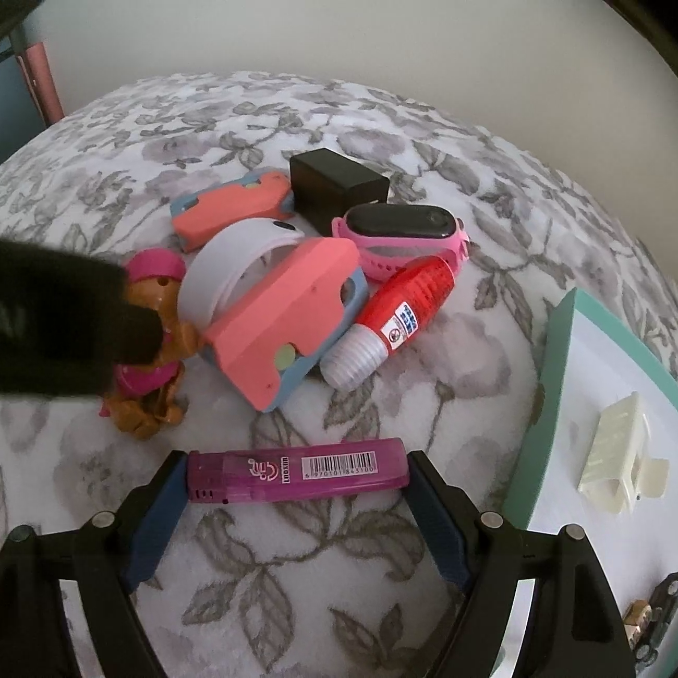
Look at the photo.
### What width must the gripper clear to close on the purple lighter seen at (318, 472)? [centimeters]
1.8 centimeters

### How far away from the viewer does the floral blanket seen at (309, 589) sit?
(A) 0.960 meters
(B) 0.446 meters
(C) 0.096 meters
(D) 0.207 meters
C

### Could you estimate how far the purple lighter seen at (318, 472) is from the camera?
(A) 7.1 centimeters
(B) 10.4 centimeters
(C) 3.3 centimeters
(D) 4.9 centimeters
B

